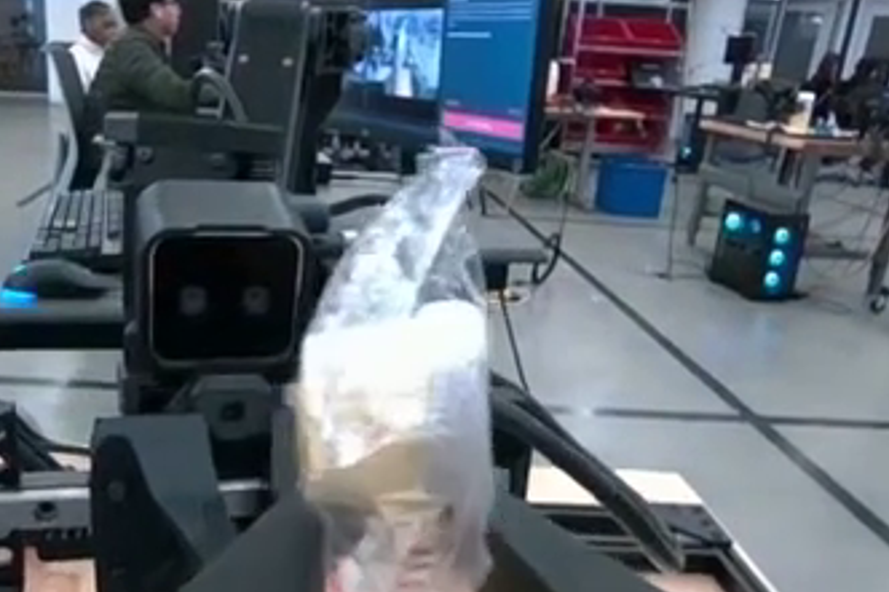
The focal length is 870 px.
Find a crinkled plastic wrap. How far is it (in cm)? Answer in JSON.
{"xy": [389, 403], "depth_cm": 9.6}
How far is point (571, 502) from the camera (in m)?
0.779
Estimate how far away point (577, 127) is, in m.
6.145
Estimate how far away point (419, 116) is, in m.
1.072
